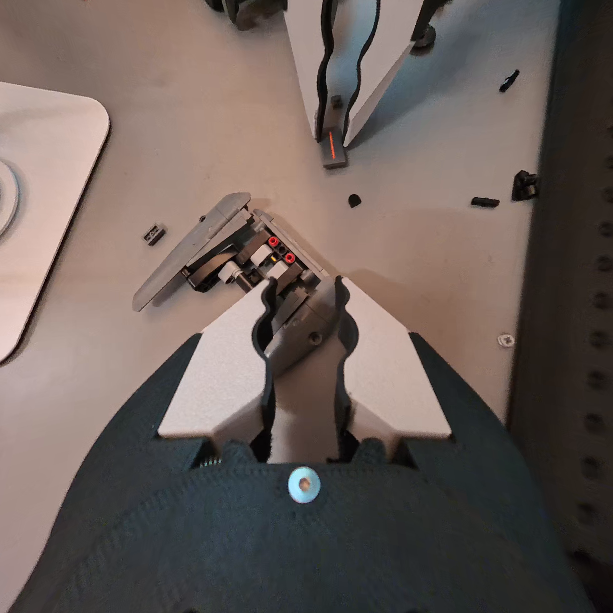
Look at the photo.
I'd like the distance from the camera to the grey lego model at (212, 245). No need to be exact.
0.16 metres.
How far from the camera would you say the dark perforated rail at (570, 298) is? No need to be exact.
0.15 metres.
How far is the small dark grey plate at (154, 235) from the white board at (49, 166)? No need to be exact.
0.11 metres.
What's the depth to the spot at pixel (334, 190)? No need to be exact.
0.19 metres.
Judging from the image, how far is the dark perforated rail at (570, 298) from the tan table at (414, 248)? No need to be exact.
0.09 metres.
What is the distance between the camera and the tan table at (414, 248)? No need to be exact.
0.18 metres.
